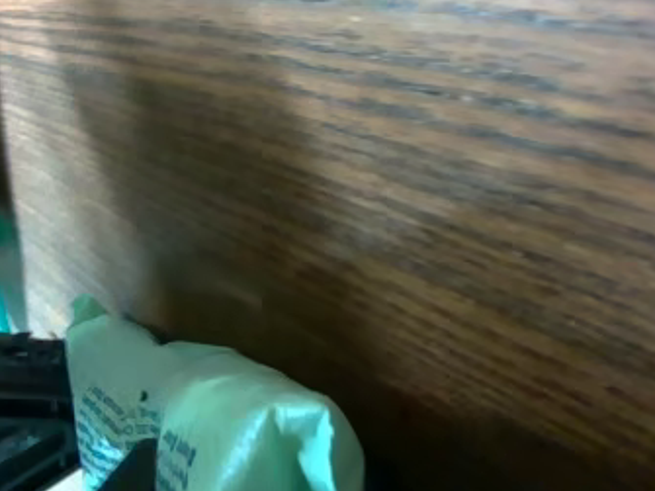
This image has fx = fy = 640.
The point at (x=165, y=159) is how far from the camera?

0.111 m

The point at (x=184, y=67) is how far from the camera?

0.099 m

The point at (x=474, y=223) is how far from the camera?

0.069 m

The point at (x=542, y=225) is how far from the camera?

0.064 m

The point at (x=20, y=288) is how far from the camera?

0.208 m

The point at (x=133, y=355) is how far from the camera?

0.111 m

